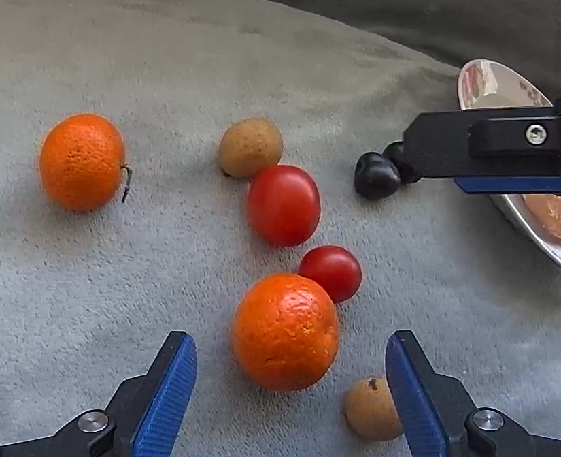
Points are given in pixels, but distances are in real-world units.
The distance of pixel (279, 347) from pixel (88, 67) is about 16.0 centimetres.
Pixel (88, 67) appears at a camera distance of 18.1 centimetres.
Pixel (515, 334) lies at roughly 20.9 centimetres from the camera.
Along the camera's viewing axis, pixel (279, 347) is 12.8 centimetres out.
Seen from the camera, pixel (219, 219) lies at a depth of 17.6 centimetres.
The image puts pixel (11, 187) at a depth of 14.5 centimetres.
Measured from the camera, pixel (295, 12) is 25.9 centimetres away.
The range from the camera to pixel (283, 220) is 16.4 centimetres.
